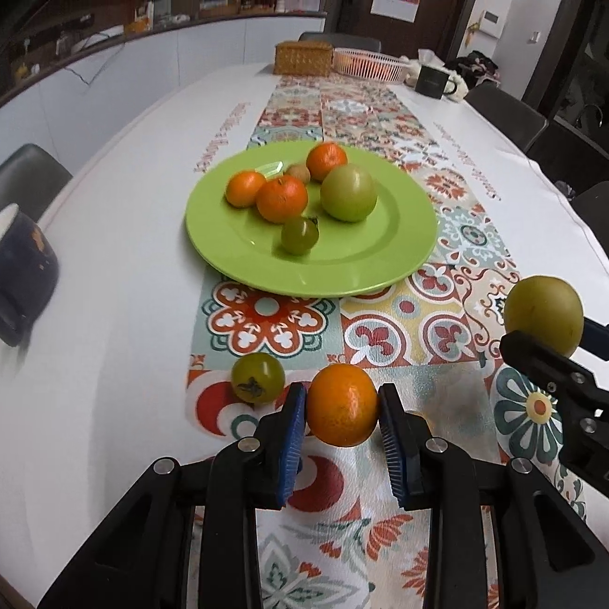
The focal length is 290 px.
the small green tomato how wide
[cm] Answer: roughly 2.7cm
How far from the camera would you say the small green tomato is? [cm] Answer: roughly 19.1cm
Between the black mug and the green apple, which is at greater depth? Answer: the black mug
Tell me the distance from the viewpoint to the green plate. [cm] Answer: roughly 22.0cm
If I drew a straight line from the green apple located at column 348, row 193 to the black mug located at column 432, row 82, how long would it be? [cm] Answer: roughly 72.0cm
